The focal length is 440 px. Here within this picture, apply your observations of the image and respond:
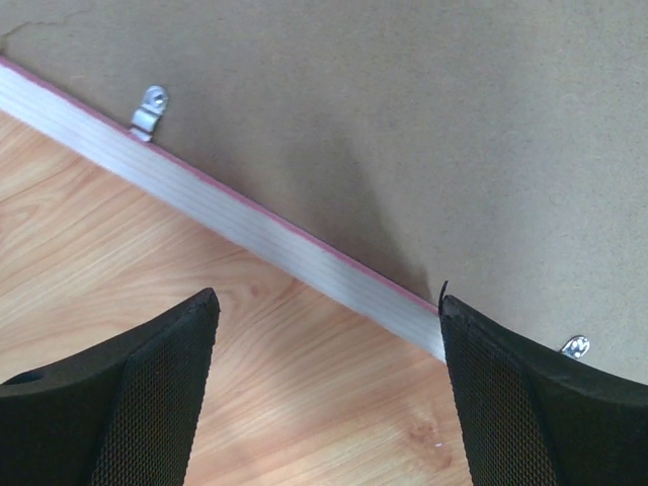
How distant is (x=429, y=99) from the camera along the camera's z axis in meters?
0.154

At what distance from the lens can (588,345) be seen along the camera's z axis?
0.555 feet

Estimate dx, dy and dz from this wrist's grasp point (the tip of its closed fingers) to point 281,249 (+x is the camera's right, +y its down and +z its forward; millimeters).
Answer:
(-17, -18, 16)

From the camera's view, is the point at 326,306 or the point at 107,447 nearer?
the point at 107,447

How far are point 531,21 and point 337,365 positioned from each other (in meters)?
0.144

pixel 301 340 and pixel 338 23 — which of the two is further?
pixel 301 340

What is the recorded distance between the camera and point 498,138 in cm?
15.5

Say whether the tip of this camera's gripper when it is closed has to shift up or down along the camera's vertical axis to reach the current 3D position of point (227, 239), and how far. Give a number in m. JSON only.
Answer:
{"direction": "up", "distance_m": 0.021}

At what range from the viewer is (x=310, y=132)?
0.521ft

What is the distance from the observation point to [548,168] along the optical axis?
156 millimetres

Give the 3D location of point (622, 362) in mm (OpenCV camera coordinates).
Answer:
(118, 47, 169)

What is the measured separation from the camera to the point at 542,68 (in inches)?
5.86

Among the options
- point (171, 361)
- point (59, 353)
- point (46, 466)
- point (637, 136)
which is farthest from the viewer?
point (59, 353)

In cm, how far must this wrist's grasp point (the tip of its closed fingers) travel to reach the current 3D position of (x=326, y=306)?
2.6

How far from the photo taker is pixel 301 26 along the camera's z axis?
15.1 centimetres

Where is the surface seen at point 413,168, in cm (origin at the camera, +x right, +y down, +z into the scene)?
(3.3, -2.7, 15.9)

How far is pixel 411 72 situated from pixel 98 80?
0.368 feet

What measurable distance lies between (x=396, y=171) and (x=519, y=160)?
0.146ft

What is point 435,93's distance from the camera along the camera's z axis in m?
0.153

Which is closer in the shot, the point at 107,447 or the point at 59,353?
the point at 107,447

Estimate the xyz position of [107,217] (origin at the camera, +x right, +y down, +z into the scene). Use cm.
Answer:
(-8.5, -1.0, 17.2)

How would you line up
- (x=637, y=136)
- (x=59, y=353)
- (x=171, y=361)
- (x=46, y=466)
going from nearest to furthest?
(x=46, y=466) → (x=171, y=361) → (x=637, y=136) → (x=59, y=353)

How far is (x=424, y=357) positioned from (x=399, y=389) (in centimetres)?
1.7

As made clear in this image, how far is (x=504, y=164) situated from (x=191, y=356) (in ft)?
0.405

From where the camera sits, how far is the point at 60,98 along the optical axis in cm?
14.7

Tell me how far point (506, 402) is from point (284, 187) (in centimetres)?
10.6

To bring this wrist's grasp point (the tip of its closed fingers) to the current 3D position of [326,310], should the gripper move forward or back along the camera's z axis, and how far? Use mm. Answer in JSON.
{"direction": "forward", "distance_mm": 26}
